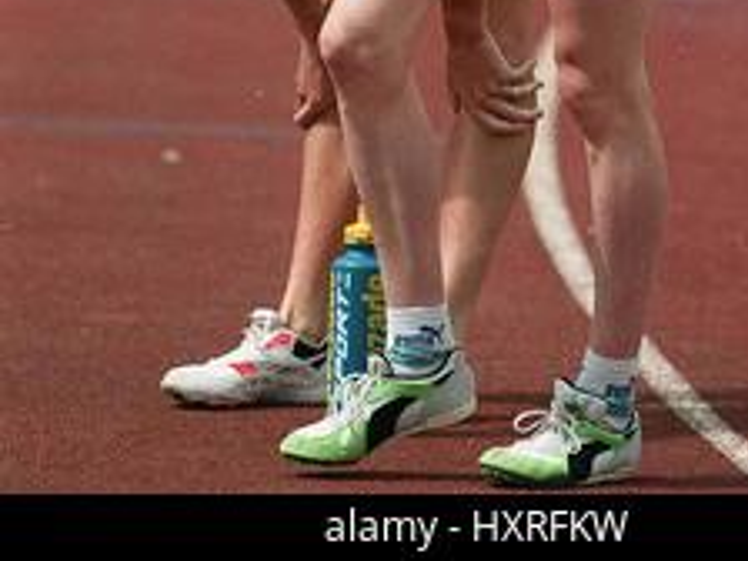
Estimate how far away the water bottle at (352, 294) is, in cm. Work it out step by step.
Opposite edges: (359, 210), (359, 380)
Actual size ≈ 29.6 cm
Size in the image = 380 - 210 = 170 px
Focal length ≈ 8830 px
Distance from the camera = focal length · actual size / size in the image = 8830 · 29.6 / 170 = 1537.5 cm
